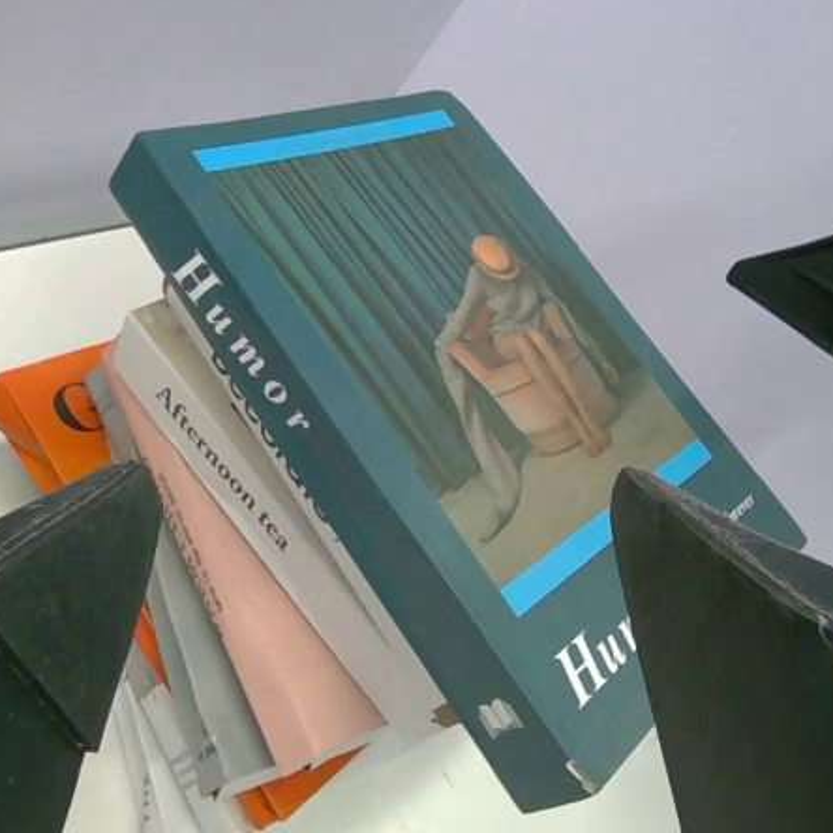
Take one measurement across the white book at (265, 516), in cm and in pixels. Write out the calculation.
Real size ≈ 21.8 cm
Endpoints: (128, 317), (417, 735)
Size in the image = sqrt((417 - 128)^2 + (735 - 317)^2) = 508 px
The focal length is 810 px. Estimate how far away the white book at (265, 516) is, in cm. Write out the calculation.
Depth = focal length * real size / size in the image = 810 * 21.8 / 508 = 34.8 cm
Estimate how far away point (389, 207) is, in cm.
34.2
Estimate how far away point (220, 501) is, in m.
0.364
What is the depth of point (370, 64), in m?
0.756
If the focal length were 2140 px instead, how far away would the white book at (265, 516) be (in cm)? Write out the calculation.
Depth = focal length * real size / size in the image = 2140 * 21.8 / 508 = 91.8 cm
